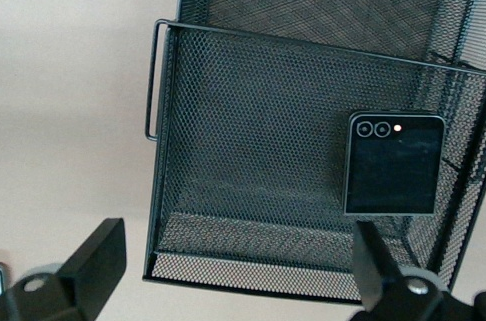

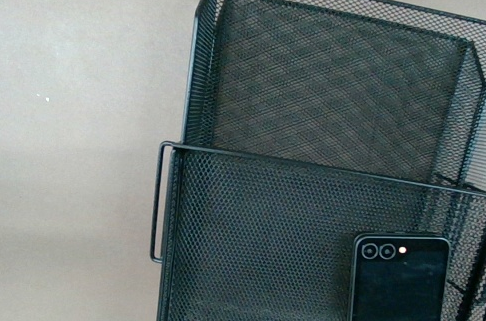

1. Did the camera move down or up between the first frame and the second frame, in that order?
Up
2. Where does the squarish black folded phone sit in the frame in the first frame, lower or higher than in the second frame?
Higher
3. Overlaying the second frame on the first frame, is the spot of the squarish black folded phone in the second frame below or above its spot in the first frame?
Below
